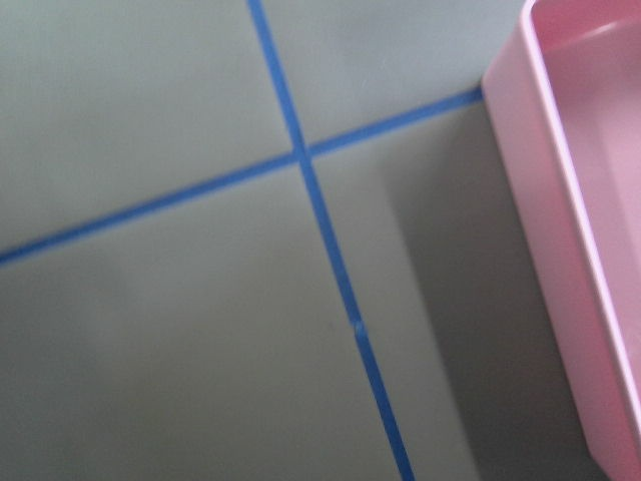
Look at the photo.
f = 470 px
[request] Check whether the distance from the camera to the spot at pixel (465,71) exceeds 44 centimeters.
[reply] No
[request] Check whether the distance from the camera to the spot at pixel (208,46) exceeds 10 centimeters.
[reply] Yes
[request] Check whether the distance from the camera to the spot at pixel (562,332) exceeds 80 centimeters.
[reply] No
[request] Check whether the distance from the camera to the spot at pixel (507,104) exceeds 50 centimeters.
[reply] No
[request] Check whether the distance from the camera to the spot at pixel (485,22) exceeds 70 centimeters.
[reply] No
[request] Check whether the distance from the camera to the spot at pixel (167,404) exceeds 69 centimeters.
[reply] No
